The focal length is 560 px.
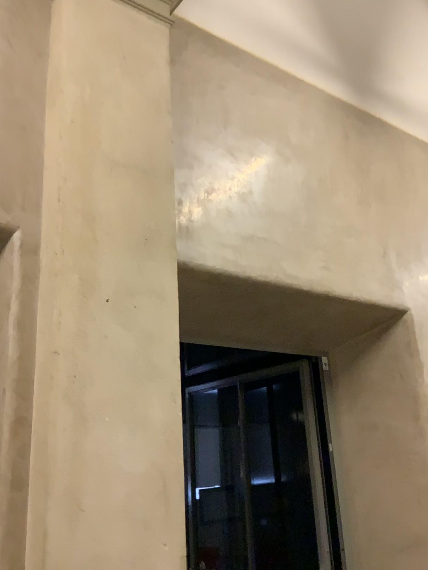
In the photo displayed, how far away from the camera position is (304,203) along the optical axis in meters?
3.40

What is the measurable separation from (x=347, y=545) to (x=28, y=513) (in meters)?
2.42

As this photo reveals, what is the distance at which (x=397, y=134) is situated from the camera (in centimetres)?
432

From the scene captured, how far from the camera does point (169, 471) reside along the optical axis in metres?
2.08

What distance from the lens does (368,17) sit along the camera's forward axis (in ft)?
15.2

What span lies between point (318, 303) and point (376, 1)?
305 centimetres

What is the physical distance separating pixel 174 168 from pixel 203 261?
496 millimetres

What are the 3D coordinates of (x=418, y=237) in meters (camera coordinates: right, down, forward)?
(1.48, -0.34, 4.05)

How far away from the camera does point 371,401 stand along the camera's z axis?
373 centimetres

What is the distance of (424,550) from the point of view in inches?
130

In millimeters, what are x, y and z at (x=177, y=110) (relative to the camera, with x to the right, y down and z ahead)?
(-195, -926, 2992)

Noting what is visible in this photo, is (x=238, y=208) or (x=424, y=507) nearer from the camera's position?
(x=238, y=208)

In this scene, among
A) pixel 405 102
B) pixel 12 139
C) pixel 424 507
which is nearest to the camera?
pixel 12 139

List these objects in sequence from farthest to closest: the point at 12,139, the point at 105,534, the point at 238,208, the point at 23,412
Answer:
the point at 238,208 → the point at 12,139 → the point at 23,412 → the point at 105,534

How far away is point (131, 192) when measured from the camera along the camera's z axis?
2403mm

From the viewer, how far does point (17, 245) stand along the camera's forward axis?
7.38 ft

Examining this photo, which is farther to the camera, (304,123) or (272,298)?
(304,123)

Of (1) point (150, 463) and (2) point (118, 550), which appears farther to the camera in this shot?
(1) point (150, 463)

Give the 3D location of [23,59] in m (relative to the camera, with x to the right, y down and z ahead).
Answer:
(-0.84, -0.99, 2.49)

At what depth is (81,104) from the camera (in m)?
2.39

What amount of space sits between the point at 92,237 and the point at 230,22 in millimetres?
1974

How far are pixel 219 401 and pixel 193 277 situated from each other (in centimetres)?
212

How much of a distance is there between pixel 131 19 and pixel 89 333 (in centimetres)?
156
